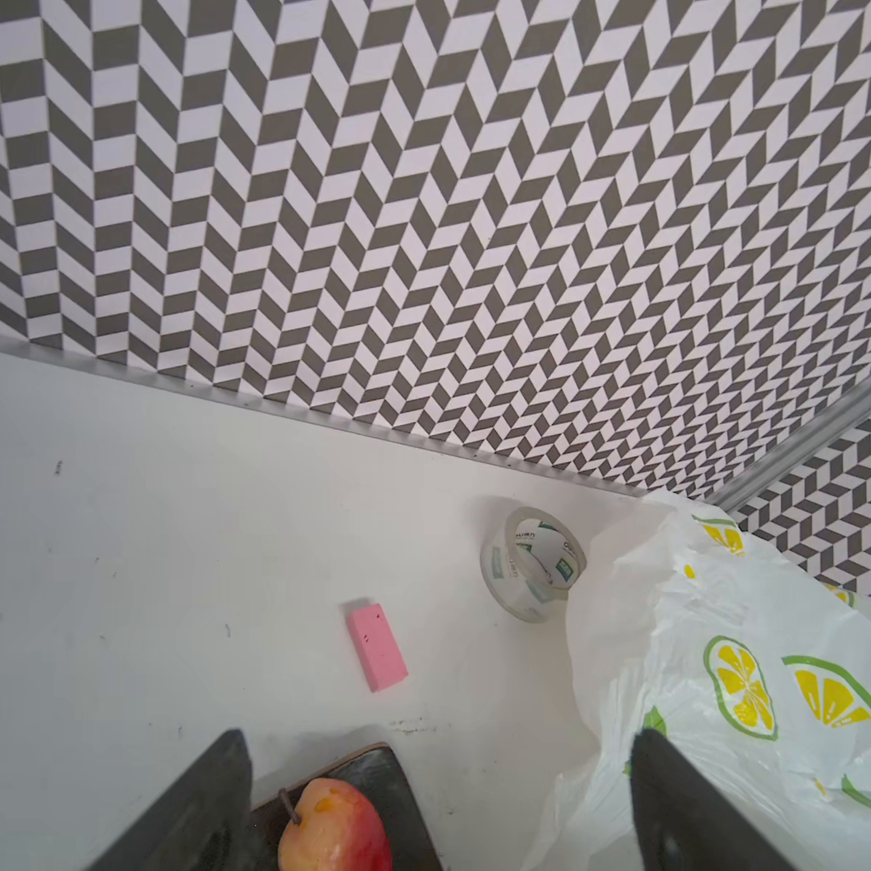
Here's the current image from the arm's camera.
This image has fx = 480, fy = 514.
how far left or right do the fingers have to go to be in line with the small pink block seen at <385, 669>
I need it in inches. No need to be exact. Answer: Left 1 inch.
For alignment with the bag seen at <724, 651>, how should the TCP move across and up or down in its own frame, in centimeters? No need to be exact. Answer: Move the gripper 23 centimeters right and 19 centimeters down.
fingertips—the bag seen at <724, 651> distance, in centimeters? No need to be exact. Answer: About 36 centimeters.
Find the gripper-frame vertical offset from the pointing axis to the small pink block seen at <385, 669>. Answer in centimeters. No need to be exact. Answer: It's 22 centimeters down in the gripper's frame.
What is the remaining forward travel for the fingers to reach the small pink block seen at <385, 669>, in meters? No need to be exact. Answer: About 0.22 meters.
